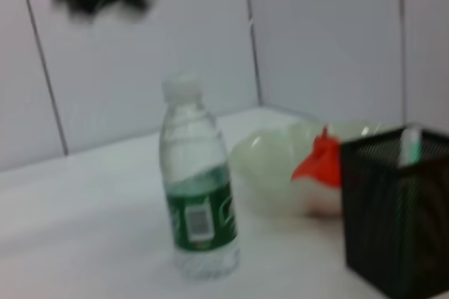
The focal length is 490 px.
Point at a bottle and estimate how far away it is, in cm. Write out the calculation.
Pixel: (192, 150)
Edges: (180, 75), (211, 277)
Apparent size = sqrt((211 - 180)**2 + (277 - 75)**2) = 204 px
Physical size ~ 17.7 cm
Depth = focal length * physical size / apparent size = 490 * 17.7 / 204 = 42.5 cm
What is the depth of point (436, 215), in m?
0.35
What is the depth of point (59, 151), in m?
0.89
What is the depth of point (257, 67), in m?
1.01
